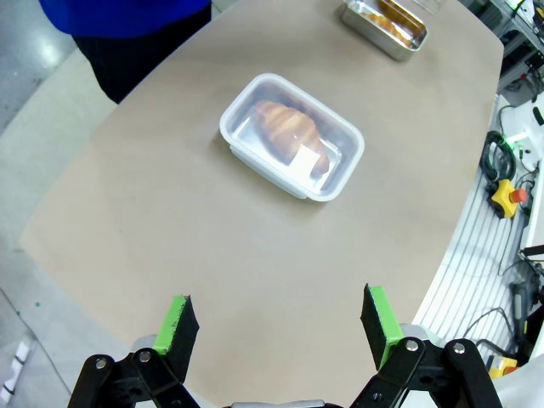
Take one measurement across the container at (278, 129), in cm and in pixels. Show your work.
Actual span ≈ 19.5 cm
Edge pixels: (234, 100), (348, 177)
Span in pixels = √((348 − 234)² + (177 − 100)²) = 138 px
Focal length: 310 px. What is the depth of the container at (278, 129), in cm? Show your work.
Depth = focal length × actual span / span in pixels = 310 × 19.5 / 138 = 43.8 cm
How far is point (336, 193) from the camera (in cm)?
42.3
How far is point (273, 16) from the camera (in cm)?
53.1
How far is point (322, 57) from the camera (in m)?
0.528
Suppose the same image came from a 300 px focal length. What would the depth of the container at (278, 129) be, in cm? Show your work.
Depth = focal length × actual span / span in pixels = 300 × 19.5 / 138 = 42.4 cm
